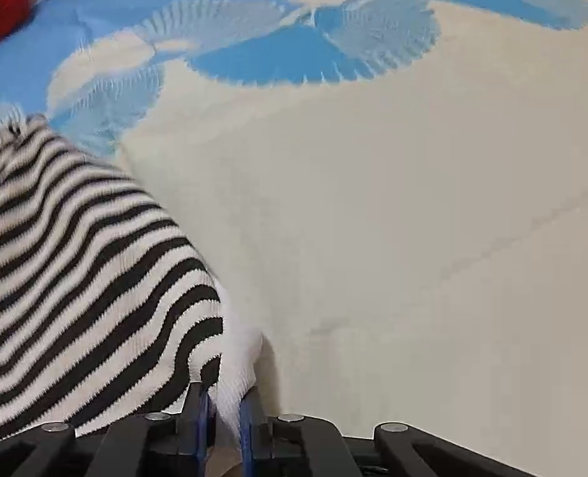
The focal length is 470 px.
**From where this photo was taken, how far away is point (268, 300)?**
8.9 in

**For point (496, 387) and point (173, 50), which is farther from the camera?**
point (173, 50)

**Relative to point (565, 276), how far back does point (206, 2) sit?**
13.4 in

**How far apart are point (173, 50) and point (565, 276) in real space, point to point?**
16.5 in

